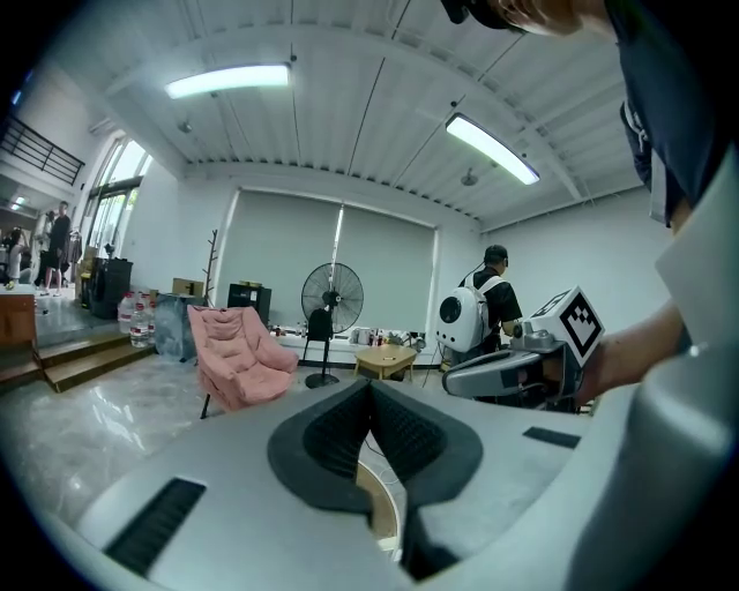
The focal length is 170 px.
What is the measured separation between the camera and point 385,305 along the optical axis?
2959mm

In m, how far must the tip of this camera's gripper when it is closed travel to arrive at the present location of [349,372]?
2.688

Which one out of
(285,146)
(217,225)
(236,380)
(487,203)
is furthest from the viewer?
(487,203)

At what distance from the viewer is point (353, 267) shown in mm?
2836

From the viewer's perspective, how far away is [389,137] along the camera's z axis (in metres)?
1.660

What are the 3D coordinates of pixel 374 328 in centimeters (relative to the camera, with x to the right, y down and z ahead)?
(9.1, 56.7, 291.7)

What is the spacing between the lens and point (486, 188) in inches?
85.27

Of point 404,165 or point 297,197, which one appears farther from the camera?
point 297,197

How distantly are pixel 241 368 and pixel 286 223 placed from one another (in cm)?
229.6

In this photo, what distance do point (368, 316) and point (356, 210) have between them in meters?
1.846

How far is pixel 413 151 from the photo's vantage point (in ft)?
5.987

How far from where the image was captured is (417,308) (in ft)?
10.198

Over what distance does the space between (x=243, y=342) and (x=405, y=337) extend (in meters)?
2.449

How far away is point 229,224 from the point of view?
7.666 ft

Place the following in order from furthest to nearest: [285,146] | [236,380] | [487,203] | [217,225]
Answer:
[487,203] > [217,225] > [285,146] > [236,380]

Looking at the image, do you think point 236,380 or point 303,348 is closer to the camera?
point 236,380

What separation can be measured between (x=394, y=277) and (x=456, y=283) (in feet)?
4.105

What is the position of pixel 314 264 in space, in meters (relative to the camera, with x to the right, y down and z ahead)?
(-0.872, -0.481, 2.696)

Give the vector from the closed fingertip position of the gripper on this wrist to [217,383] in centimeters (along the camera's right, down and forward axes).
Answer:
(-92.7, 48.7, 68.3)

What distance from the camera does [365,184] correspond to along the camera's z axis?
2.627 m

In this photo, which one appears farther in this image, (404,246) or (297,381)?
(404,246)

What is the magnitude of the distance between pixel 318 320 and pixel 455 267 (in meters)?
2.667

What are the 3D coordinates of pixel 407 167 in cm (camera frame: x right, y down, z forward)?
(54.2, -183.3, 216.2)

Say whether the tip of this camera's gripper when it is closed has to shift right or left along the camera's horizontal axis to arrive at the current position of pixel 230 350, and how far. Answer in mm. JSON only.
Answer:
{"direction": "left", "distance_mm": 1154}

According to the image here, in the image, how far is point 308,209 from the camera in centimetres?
267.0

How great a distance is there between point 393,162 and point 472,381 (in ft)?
9.028

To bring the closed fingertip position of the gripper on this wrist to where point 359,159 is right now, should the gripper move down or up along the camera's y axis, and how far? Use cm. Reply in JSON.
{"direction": "up", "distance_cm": 198.0}
